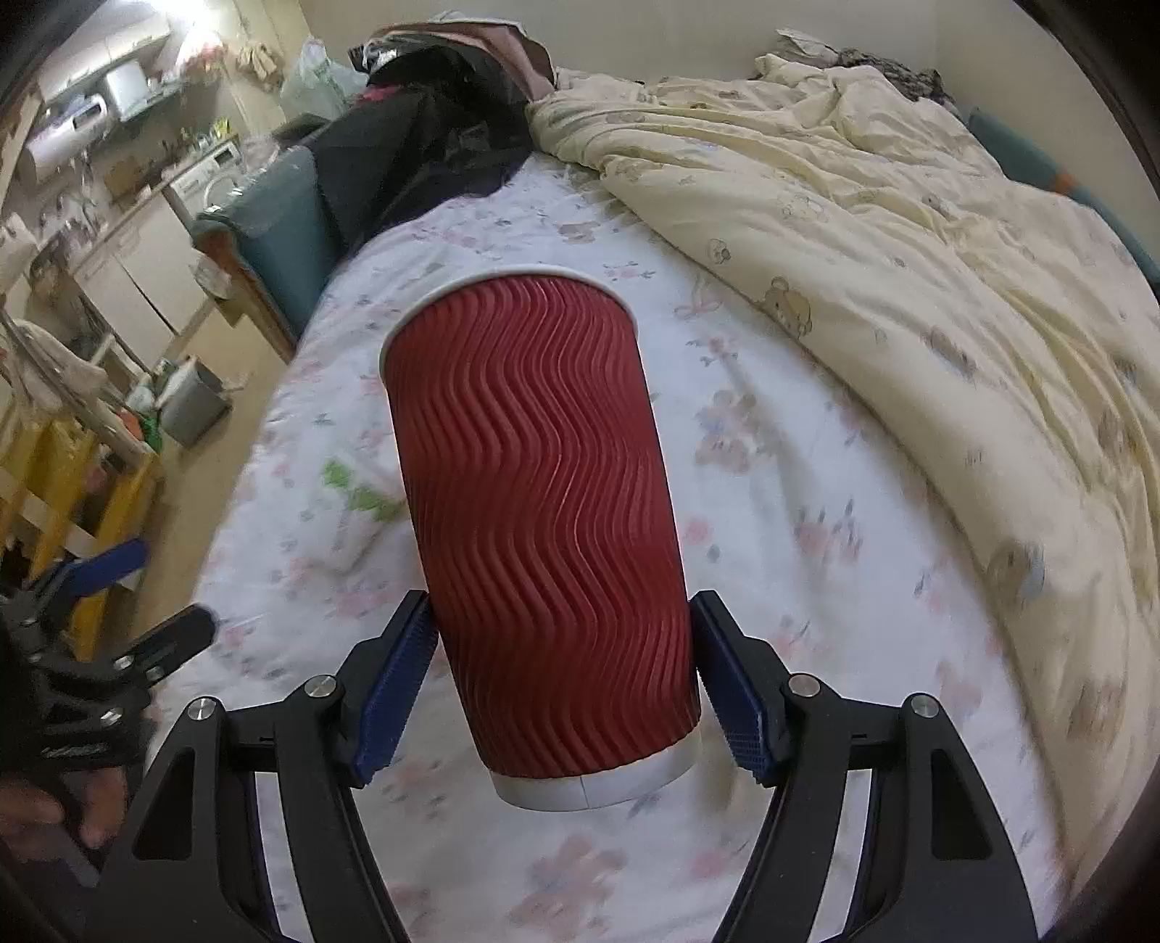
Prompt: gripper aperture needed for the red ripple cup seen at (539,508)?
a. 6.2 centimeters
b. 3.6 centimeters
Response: a

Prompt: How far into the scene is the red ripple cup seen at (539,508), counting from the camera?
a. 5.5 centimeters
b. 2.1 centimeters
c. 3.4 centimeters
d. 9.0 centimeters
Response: d

